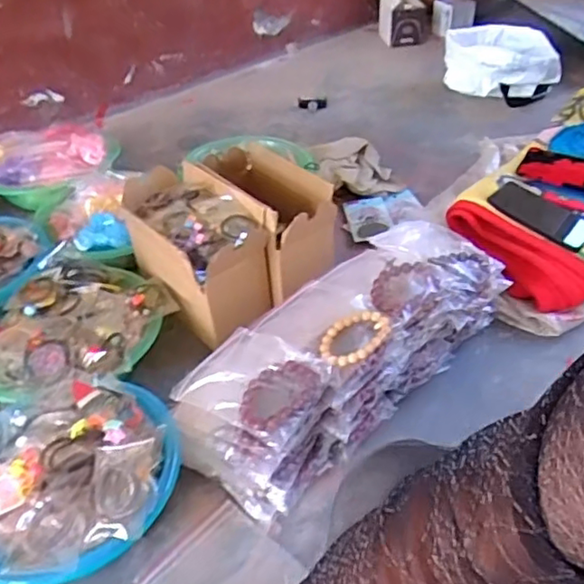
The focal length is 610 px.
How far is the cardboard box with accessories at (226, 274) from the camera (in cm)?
85.6
